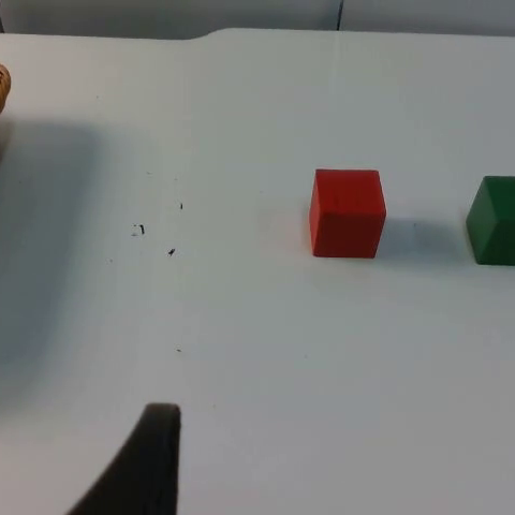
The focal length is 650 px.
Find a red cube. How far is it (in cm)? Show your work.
Position in the image: (348, 214)
Edge pixels: (346, 256), (348, 170)
Apparent size = √((348 − 346)² + (256 − 170)²) = 86 px
Physical size ≈ 6.7 cm
Distance = focal length × physical size ÷ apparent size = 650 × 6.7 ÷ 86 = 50.6 cm
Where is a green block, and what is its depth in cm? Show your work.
Position in the image: (510, 217)
Edge pixels: (509, 177), (509, 265)
Apparent size = 265 − 177 = 88 px
Physical size ≈ 6.7 cm
Distance = focal length × physical size ÷ apparent size = 650 × 6.7 ÷ 88 = 49.5 cm
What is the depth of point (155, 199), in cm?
56.7
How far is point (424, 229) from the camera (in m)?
0.54
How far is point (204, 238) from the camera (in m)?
0.54
